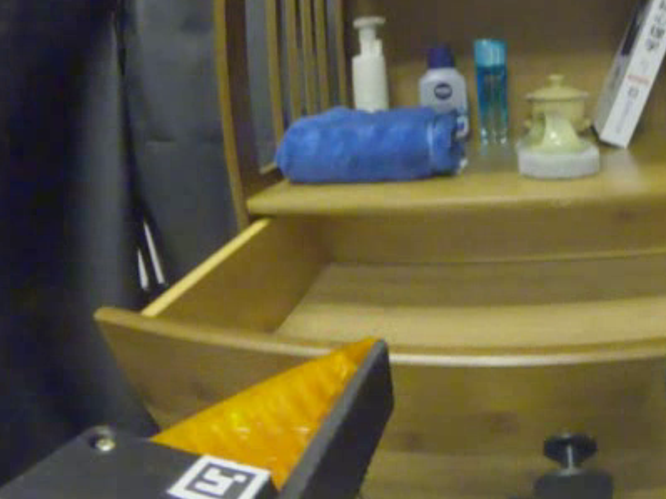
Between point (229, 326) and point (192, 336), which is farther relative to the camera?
point (229, 326)

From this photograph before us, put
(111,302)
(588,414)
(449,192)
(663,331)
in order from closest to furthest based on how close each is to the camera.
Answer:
(588,414) → (663,331) → (449,192) → (111,302)

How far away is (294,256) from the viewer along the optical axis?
53.4cm

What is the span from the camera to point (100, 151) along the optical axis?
0.788m

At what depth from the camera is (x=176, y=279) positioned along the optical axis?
96.3 centimetres

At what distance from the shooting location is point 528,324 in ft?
1.412

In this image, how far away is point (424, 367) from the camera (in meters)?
0.222

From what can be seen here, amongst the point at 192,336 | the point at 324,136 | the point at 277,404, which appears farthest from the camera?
the point at 324,136

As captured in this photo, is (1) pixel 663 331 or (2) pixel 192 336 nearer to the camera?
(2) pixel 192 336

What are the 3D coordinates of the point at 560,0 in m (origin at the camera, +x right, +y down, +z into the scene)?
(0.290, -0.382, 0.613)

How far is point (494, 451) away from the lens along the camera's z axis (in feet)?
0.786

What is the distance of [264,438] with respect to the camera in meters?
0.110

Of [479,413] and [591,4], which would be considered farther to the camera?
[591,4]

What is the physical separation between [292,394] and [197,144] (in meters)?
0.771

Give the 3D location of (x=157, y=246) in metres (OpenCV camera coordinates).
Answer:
(-0.312, 0.008, 0.935)

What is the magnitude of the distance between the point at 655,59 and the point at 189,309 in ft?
1.728

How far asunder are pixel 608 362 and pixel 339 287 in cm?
37.0

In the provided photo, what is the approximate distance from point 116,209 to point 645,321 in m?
0.733

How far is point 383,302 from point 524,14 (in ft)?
1.579

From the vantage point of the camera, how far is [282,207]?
0.469m

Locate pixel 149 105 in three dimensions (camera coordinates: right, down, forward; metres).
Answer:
(-0.304, -0.232, 0.808)

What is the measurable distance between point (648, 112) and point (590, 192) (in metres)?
0.357

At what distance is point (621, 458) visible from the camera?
223mm
